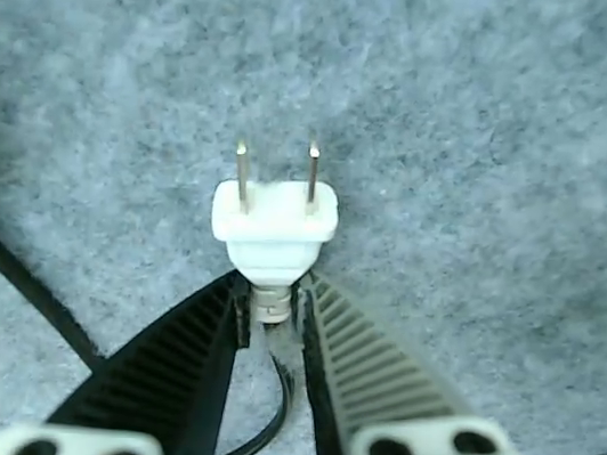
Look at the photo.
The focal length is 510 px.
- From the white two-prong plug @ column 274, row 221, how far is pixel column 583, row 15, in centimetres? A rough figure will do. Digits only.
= 6
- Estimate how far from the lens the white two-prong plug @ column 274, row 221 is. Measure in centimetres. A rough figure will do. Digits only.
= 10
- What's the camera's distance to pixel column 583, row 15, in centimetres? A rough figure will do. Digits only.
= 8
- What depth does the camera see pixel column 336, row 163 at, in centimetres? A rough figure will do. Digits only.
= 10
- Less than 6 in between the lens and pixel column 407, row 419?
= yes
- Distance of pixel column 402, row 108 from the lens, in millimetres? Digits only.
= 93
